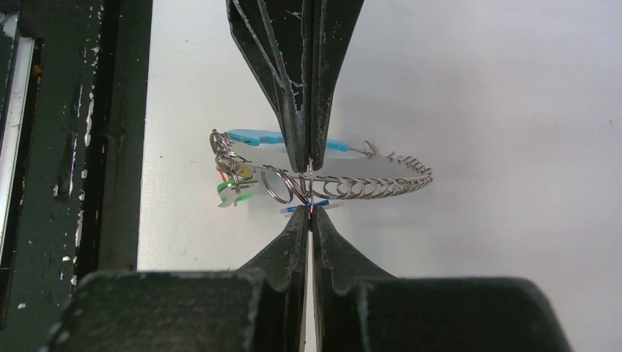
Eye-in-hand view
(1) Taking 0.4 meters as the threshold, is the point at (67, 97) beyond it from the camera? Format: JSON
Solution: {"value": false}
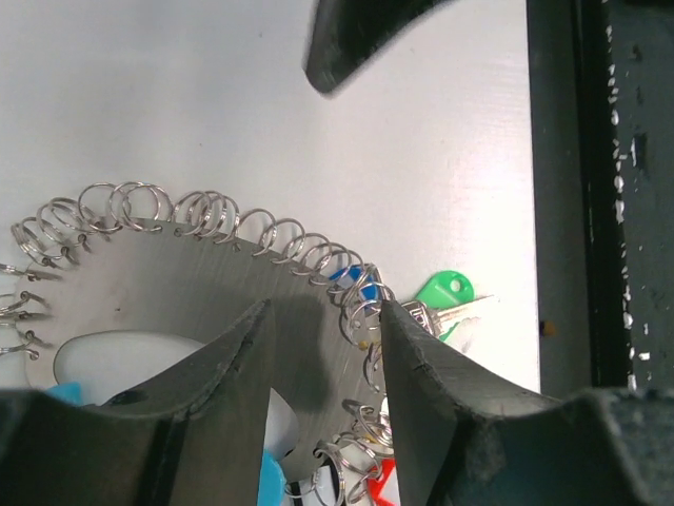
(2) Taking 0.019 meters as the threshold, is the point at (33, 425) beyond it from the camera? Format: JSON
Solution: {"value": true}
